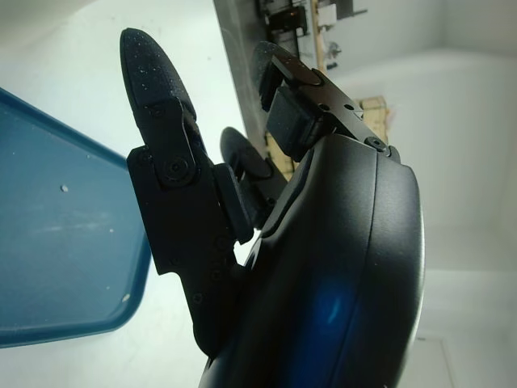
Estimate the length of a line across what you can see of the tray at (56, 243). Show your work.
Physical size ≈ 18.2 cm
Opposite edges: (75, 130), (75, 337)
Apparent size = 337 − 130 = 207 px
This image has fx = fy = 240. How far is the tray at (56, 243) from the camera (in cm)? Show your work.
Distance from the camera = focal length × physical size ÷ apparent size = 240 × 18.2 ÷ 207 = 21.1 cm
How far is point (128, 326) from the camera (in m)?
0.271
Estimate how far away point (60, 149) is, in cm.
20.2
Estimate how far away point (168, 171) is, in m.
0.072
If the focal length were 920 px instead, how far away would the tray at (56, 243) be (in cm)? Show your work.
Distance from the camera = focal length × physical size ÷ apparent size = 920 × 18.2 ÷ 207 = 80.9 cm
